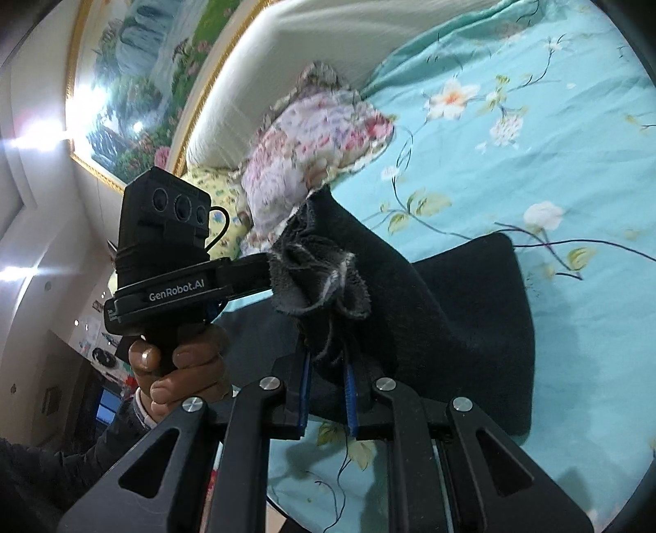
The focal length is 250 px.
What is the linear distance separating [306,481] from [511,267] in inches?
9.57

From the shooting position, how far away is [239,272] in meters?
0.115

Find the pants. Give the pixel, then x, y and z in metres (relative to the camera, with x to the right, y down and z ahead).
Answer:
[463,311], at (0.089, 0.027, 0.144)

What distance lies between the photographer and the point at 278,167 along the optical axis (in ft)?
1.743

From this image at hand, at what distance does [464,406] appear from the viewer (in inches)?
2.41

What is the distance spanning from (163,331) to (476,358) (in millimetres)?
189

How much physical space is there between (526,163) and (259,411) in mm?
249

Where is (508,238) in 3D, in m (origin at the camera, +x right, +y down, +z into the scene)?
(0.131, -0.022, 0.145)

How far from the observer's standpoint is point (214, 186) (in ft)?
2.310

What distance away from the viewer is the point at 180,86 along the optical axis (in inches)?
26.28

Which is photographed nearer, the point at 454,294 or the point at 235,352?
the point at 454,294

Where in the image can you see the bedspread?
[533, 122]

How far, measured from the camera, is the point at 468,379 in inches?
4.55

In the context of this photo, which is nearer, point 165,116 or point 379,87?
point 379,87

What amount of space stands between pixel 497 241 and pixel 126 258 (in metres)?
0.256

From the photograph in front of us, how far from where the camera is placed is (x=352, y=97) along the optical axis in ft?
1.480

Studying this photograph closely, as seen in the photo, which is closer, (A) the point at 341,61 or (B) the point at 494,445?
(B) the point at 494,445

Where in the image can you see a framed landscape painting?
[135, 82]

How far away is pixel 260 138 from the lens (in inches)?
22.62

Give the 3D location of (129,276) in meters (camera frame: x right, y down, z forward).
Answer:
(-0.128, 0.004, 0.128)
